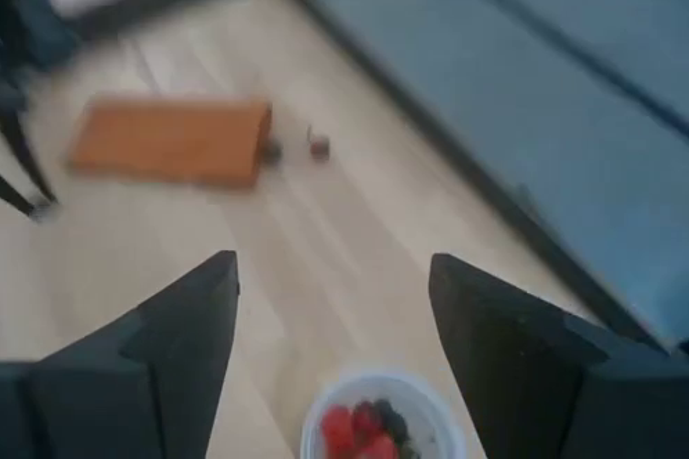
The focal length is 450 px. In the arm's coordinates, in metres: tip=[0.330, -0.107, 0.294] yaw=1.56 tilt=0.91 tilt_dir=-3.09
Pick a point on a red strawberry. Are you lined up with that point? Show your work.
Red strawberry: pixel (339, 437)
Spot straight below the gripper: (336, 414)
Gap right in the picture ≈ 0.001 m
Gap up in the picture ≈ -0.014 m
Picture right, in the arm's axes = (cos(yaw), sin(yaw)) = (cos(1.56), sin(1.56)) = (0.011, 1.000)
Picture up, in the arm's axes = (-sin(yaw), cos(yaw)) = (-1.000, 0.011)
Move = gap right * picture right + gap up * picture up = 0.001 * (0.011, 1.000) + (-0.014) * (-1.000, 0.011) = (0.014, 0.001) m
Target = tip + move = (0.330, -0.107) + (0.014, 0.001) = (0.344, -0.106) m
Length of the move = sqrt(0.014^2 + 0.001^2) = 0.014 m
Lined up (within 0.02 m)? 0.014 < 0.02, so yes
